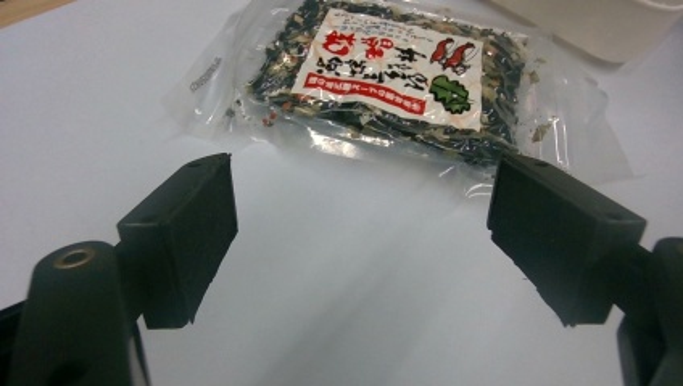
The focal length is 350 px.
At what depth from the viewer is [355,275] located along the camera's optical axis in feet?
0.57

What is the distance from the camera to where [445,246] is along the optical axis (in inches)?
7.30

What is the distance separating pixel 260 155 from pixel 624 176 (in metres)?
0.23

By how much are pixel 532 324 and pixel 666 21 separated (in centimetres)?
23.4

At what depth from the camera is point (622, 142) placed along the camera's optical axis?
23.6cm

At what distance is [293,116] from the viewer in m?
0.21

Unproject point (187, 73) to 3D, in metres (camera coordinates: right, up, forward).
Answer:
(-0.104, 0.081, 0.235)

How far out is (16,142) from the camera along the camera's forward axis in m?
0.20

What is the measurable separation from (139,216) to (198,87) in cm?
17.7

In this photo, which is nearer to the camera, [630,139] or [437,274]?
[437,274]

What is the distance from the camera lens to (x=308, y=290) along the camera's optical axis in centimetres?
16.8

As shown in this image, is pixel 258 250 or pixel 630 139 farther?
pixel 630 139

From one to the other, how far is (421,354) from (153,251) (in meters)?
0.13

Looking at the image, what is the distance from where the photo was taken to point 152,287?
0.07 m

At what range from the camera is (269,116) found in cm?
20.9

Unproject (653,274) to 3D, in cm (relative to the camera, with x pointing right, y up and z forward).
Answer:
(5.5, -1.4, 6.1)

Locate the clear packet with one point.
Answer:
[387,79]

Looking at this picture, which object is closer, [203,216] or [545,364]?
[203,216]
